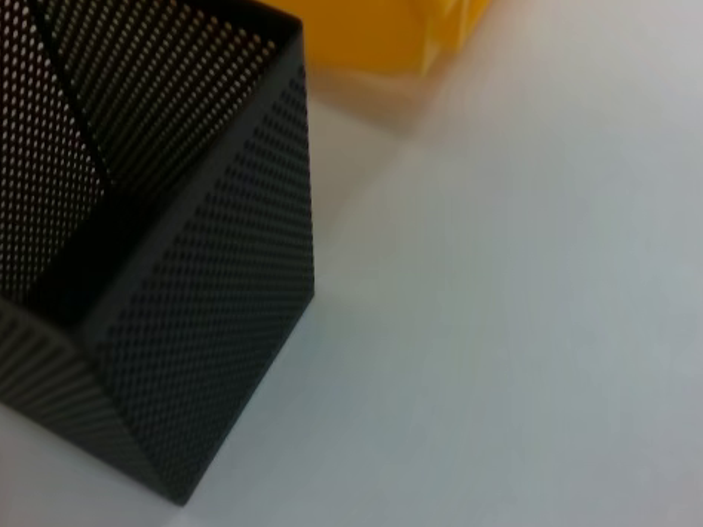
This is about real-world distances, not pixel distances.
[request] How far off is the spot at pixel x=380, y=382 from the spot at pixel x=607, y=348? A rough figure will do. Tell me briefly.
[reply] Around 0.06 metres.
[request] The spot at pixel x=77, y=82 is how far from the spot at pixel x=356, y=110? A rough figure will do. Tell me briefly.
[reply] Roughly 0.10 metres in a straight line.
[request] The spot at pixel x=171, y=340 is how far from the spot at pixel x=552, y=45? A rough figure will do. Answer in a sentence.
[reply] It's about 0.19 metres.
[request] How far away does the spot at pixel x=356, y=110 sit from the point where this was shot? A rough figure will do. Answer in a sentence.
[reply] It's about 0.29 metres away.
[request] How far is the spot at pixel x=607, y=348 from me, looking through this camera? A rough figure will do. Tell me briefly.
[reply] Somewhere near 0.25 metres.
[request] What's the depth to the spot at pixel x=380, y=382? A rough figure will do. Tell me briefly.
[reply] 0.25 metres from the camera.
[request] What's the distance from my viewpoint to the spot at pixel x=552, y=45? A rough figure will do. Answer in a sentence.
[reply] The camera is 0.30 metres from the spot at pixel x=552, y=45.
